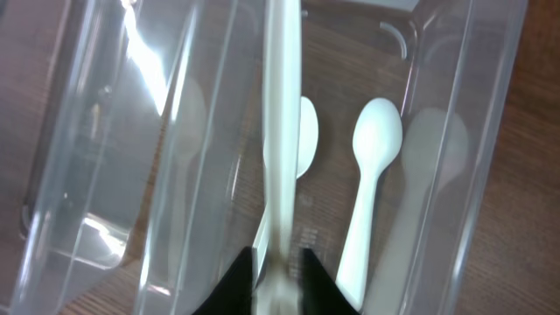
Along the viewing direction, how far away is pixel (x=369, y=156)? Roughly 202 mm
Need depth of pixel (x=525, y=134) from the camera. Roughly 199 mm
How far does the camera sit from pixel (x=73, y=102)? Roughly 241 mm
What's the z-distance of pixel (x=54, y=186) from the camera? Roughly 244 mm
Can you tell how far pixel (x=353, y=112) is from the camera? Roughly 213 mm
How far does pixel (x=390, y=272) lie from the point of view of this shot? Roughly 211 mm
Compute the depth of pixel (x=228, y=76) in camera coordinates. Roughly 223 mm
